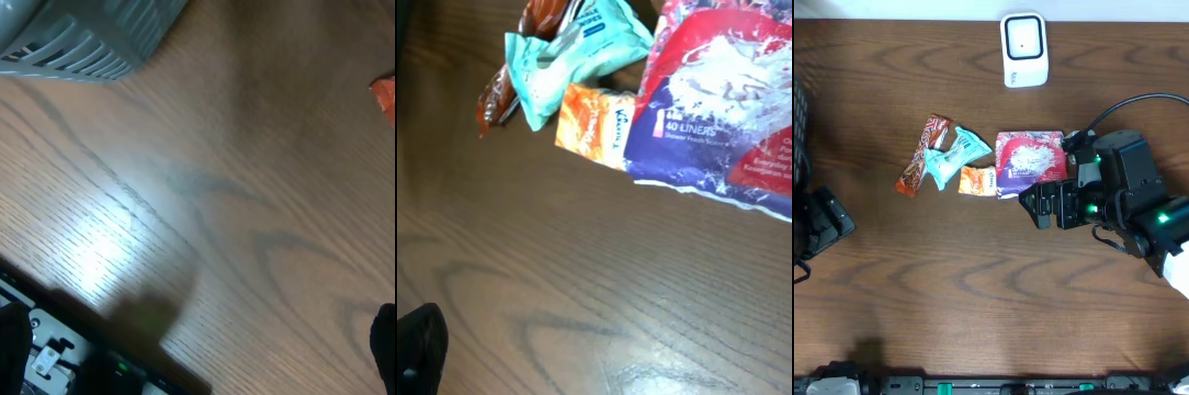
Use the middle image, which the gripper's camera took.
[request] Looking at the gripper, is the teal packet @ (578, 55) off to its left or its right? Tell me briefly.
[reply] Should be left.
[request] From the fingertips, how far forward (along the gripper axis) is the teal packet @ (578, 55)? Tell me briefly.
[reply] Roughly 21 cm.
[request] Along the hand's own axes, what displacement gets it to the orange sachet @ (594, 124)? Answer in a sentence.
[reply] It needs 2 cm left, 1 cm up and 19 cm forward.
